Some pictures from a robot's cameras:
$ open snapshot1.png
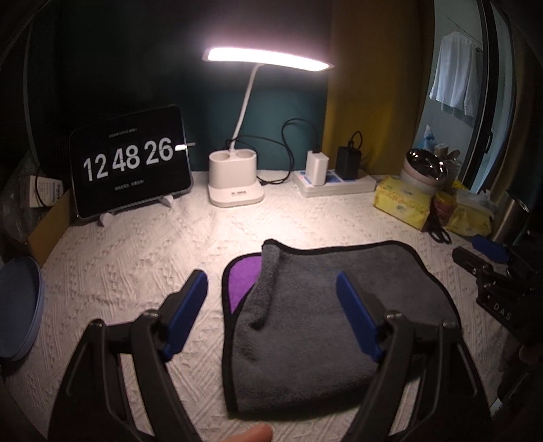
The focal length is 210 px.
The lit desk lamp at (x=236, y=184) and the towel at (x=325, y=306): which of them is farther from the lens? The lit desk lamp.
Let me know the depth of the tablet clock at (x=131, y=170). About 31.6cm.
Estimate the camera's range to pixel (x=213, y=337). About 18.6cm.
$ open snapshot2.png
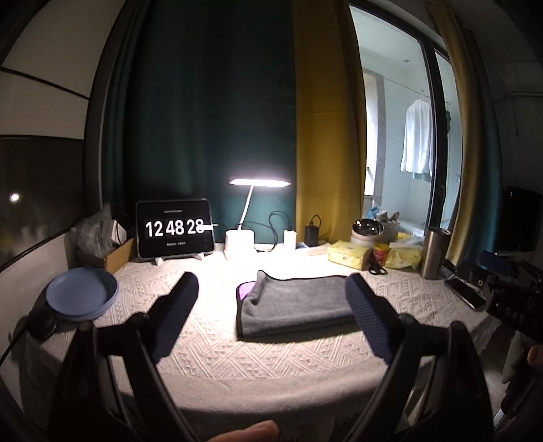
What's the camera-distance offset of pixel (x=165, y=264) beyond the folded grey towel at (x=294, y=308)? About 15.0cm.
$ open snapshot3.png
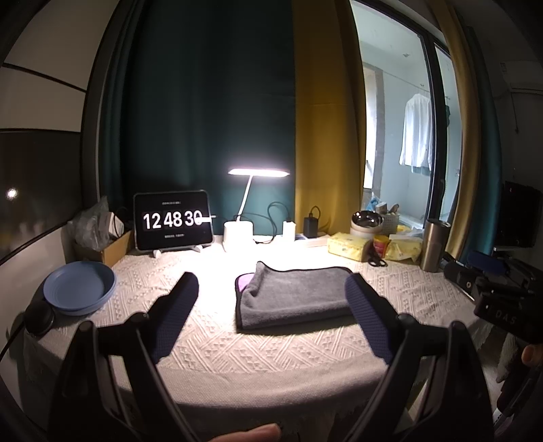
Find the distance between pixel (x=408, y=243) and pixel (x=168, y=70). About 96.4cm.
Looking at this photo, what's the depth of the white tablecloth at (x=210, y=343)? About 28.0cm.
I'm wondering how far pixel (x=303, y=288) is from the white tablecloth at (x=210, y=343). About 23.7cm.
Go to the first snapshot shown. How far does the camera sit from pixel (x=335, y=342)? About 17.7cm.
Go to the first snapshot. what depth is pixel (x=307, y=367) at About 15.3cm.
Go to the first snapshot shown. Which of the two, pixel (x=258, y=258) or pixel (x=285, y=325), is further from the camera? Pixel (x=258, y=258).
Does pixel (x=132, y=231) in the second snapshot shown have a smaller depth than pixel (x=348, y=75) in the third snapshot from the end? Nope.
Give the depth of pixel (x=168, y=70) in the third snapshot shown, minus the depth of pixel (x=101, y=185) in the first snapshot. 20.9cm.
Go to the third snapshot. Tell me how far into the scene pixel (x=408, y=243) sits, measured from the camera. About 54.9cm.
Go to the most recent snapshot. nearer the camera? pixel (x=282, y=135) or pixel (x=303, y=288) Pixel (x=303, y=288).
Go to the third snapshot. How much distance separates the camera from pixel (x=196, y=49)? About 49.5cm.
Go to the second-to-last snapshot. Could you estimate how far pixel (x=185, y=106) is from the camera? About 57.5cm.
